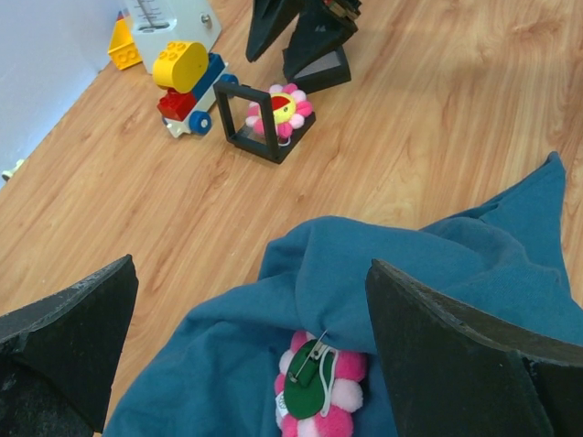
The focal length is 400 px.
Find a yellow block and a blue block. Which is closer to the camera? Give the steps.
Yellow block: pixel (181, 60), depth: about 43.0 cm
Blue block: pixel (217, 66), depth: about 47.7 cm
Comparison: 43.0 < 47.7
Closer to the camera: yellow block
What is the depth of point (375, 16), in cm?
48.6
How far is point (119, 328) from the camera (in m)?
0.128
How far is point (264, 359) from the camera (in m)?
0.263
